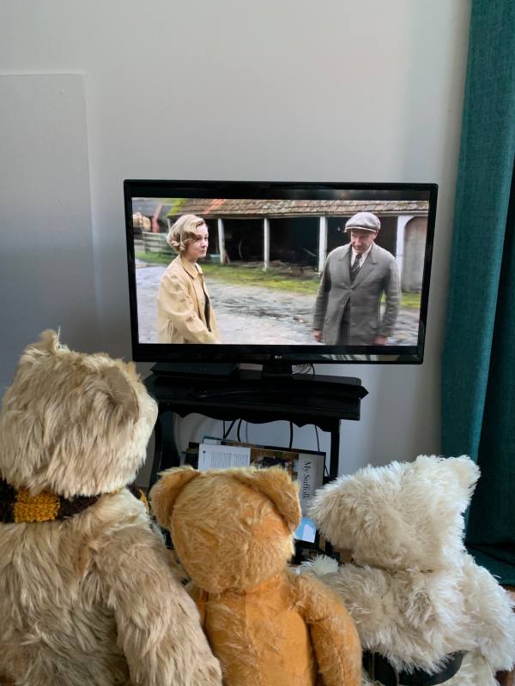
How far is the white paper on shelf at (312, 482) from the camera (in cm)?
155.5
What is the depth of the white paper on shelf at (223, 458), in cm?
158.7
